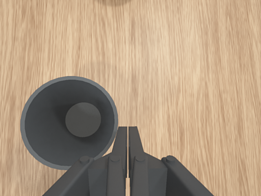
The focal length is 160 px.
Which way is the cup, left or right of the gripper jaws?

left

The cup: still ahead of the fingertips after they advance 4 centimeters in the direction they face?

yes

